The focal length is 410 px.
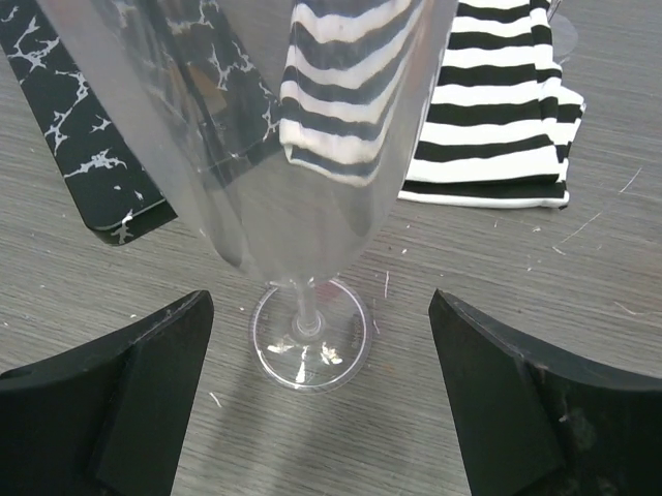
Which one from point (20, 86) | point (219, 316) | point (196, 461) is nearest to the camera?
point (196, 461)

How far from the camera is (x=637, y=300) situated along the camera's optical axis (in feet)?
0.769

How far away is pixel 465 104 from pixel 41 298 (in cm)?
30.3

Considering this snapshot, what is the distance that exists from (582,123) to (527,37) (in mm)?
82

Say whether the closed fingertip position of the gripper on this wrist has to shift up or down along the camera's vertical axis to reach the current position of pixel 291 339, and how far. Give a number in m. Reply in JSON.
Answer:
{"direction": "down", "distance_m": 0.030}

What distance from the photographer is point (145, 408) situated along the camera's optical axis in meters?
0.097

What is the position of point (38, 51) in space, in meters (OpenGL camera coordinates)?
(-0.214, 0.151, -0.301)

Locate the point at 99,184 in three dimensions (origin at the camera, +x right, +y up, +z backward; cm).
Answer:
(-13.9, 4.2, -24.8)

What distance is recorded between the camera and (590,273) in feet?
0.793

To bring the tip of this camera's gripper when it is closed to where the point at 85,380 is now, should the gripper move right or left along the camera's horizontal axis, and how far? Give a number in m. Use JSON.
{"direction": "left", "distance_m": 0.041}

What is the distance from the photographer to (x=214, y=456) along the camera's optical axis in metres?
0.201

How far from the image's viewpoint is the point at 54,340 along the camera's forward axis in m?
0.226

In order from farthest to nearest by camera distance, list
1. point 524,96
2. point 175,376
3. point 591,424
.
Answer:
point 524,96, point 175,376, point 591,424

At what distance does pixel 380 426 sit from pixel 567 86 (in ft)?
0.938

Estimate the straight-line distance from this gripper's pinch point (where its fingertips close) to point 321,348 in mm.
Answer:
82

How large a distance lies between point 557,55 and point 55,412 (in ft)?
1.267

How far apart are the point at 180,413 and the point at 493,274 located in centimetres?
19.2

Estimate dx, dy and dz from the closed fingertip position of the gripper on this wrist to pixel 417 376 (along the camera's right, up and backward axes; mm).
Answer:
(51, -48, -67)

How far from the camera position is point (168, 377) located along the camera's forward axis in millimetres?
110

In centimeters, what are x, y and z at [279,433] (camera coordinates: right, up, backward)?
(-2.3, -9.2, -20.5)

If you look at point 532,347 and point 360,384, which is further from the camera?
point 360,384

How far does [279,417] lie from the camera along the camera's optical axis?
208mm

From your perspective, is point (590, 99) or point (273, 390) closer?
point (273, 390)

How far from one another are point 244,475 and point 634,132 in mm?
339

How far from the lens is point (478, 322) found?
109mm

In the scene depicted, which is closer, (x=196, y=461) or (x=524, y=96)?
(x=196, y=461)

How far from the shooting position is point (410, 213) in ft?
0.854
